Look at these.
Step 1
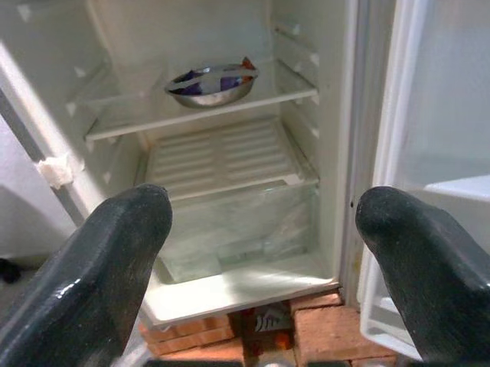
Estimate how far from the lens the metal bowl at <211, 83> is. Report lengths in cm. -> Around 50.8 cm.
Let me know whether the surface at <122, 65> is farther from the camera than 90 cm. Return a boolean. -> False
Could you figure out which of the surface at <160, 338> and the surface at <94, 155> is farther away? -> The surface at <160, 338>, I'd say.
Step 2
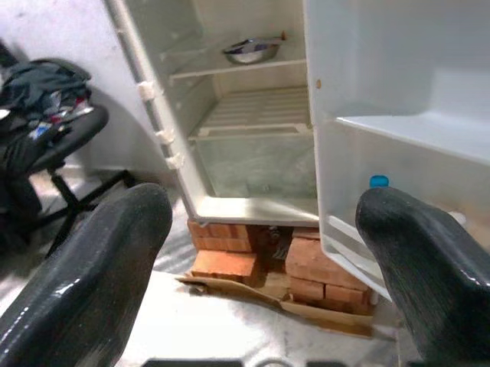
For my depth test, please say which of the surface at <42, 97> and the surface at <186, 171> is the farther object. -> Looks like the surface at <42, 97>.
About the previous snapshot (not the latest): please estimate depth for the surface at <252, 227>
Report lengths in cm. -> Looks like 65.1 cm.
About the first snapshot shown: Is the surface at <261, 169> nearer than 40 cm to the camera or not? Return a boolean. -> False
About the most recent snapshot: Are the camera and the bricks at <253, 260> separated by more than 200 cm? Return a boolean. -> False
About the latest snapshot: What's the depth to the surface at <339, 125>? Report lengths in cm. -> 50.5 cm or so.
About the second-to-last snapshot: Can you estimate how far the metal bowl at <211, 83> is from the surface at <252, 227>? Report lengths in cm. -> Approximately 29.9 cm.
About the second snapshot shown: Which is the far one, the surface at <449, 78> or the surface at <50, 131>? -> The surface at <50, 131> is the farther one.
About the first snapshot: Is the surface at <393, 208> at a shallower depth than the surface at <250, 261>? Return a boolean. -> True
